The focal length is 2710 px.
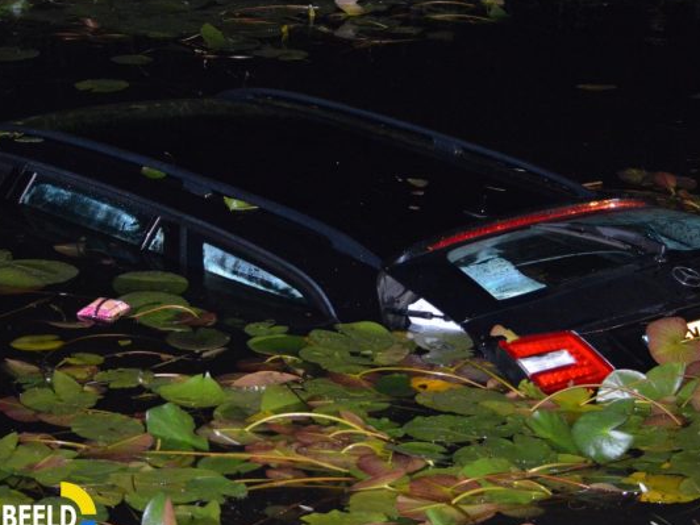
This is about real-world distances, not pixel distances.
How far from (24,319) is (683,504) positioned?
2829 mm

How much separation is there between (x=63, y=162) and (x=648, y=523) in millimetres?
3115

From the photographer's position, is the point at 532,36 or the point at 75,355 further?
the point at 532,36

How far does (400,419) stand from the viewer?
7.88 metres

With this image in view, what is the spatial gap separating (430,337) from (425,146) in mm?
1609

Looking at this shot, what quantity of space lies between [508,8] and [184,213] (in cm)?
1148

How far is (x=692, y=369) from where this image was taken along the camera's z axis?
25.5ft

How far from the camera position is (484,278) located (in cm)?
782

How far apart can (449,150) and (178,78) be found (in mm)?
6232

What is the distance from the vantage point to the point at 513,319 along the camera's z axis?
7.57 m

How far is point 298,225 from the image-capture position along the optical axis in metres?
8.24

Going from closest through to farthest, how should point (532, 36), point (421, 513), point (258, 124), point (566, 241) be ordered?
point (421, 513), point (566, 241), point (258, 124), point (532, 36)

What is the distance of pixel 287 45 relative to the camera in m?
17.4

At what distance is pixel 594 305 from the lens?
25.1 feet

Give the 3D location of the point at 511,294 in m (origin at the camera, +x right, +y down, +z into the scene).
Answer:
(0.46, 0.09, 7.73)

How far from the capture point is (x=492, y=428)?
300 inches

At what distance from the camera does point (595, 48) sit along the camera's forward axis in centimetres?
1785

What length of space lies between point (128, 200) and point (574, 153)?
496 cm

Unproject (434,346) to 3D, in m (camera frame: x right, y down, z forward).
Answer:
(0.25, 0.25, 8.14)

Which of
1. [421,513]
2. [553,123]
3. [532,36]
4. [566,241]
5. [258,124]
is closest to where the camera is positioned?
[421,513]

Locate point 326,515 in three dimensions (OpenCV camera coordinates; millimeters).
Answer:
(-58, 641, 6875)

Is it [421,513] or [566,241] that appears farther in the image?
[566,241]

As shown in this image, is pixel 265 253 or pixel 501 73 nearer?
pixel 265 253
